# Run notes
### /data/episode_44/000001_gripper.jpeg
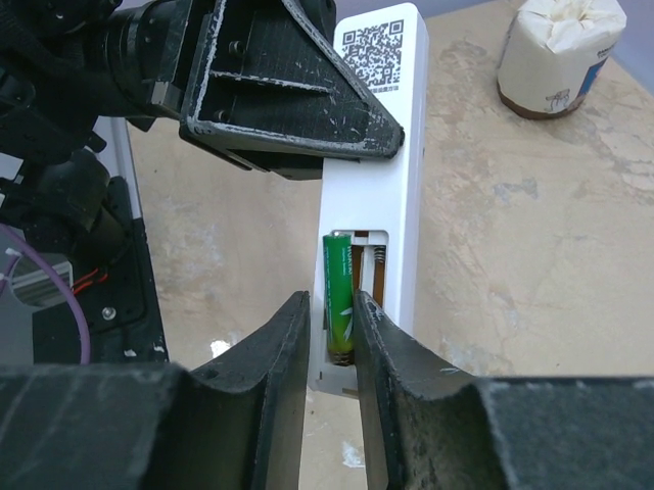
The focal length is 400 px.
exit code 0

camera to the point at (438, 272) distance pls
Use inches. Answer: 17.3
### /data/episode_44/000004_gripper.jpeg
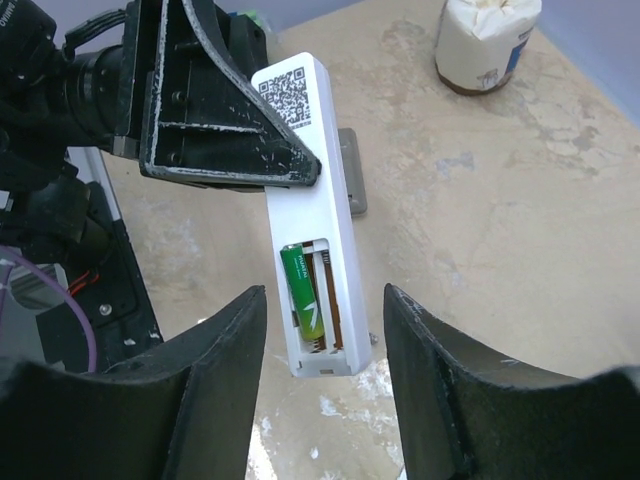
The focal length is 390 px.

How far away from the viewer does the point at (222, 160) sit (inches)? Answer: 7.4
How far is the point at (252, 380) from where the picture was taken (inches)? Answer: 4.7
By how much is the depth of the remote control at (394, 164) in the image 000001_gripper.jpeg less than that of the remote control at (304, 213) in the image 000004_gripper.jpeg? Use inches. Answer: 1.4
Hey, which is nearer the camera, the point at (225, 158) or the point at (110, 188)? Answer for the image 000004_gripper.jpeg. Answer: point at (225, 158)
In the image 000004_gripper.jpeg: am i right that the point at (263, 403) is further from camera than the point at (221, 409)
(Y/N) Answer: Y
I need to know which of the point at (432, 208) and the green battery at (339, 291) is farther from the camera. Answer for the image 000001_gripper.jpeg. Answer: point at (432, 208)
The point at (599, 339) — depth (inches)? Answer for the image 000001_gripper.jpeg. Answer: 15.8
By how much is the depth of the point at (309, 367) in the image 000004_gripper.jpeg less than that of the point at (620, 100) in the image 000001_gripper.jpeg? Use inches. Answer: 14.7
